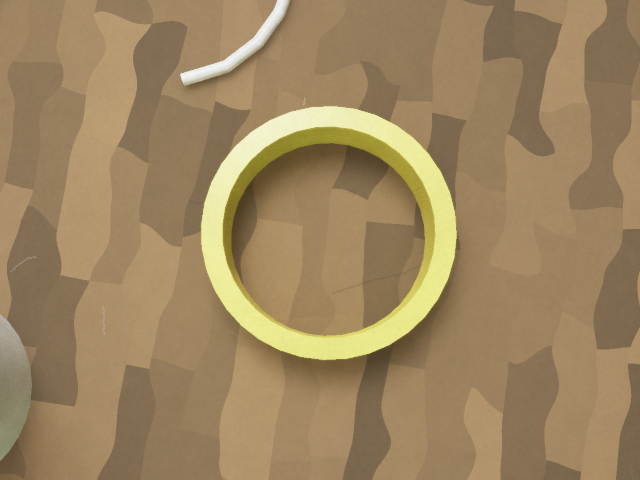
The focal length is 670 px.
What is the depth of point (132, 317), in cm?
25.9
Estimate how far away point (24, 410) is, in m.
0.252
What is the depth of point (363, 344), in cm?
23.4
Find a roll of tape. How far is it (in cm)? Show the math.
Pixel: (343, 133)
Endpoints: (215, 176), (442, 289)
Apparent size = √((442 - 215)² + (289 - 176)²) = 254 px
True size ≈ 9.0 cm
Distance from the camera = focal length · true size / apparent size = 670 · 9.0 / 254 = 23.7 cm
